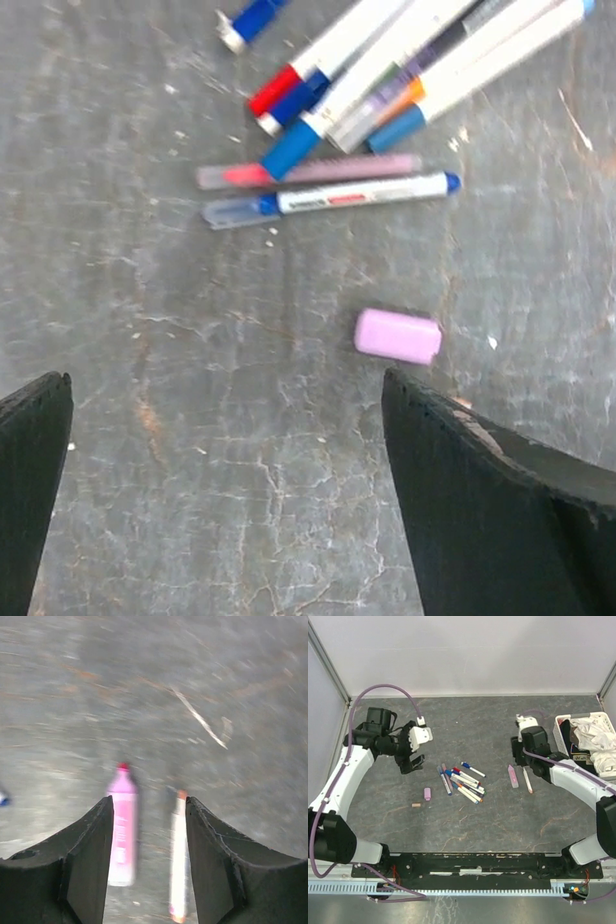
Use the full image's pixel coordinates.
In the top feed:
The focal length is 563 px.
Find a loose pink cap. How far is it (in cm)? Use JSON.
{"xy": [398, 336], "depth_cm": 28.8}
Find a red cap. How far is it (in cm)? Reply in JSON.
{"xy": [276, 92], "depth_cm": 29.7}
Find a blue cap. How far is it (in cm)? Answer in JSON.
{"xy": [292, 147], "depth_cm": 28.4}
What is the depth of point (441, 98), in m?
0.28
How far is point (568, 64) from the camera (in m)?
0.28
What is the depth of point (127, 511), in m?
0.35
